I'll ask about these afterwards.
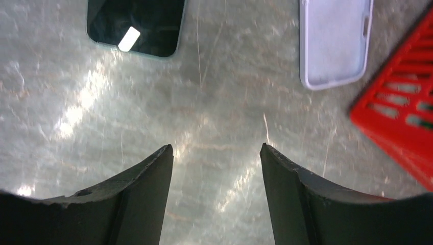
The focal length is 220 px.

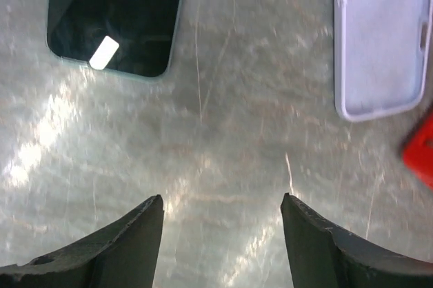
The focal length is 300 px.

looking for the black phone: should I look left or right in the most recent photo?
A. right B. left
B

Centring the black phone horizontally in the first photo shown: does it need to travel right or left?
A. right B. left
A

